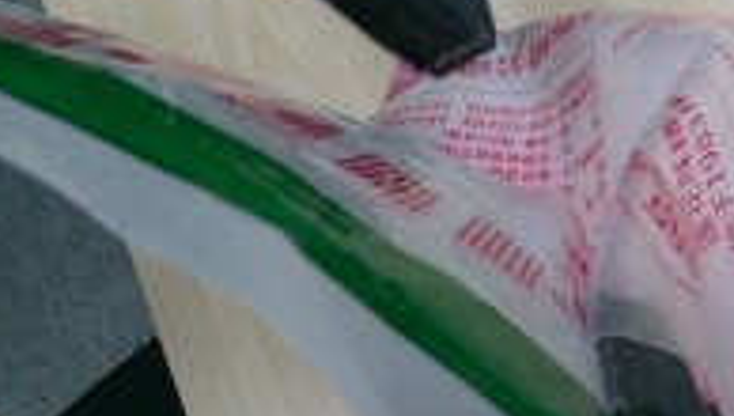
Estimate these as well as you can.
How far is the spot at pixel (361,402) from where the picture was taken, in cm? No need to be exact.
7 cm
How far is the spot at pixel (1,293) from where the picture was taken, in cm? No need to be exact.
120 cm
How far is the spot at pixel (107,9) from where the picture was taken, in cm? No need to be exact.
33 cm
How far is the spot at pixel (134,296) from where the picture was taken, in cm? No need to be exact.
109 cm
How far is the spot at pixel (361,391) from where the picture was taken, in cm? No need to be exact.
7 cm
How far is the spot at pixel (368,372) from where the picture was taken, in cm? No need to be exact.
7 cm
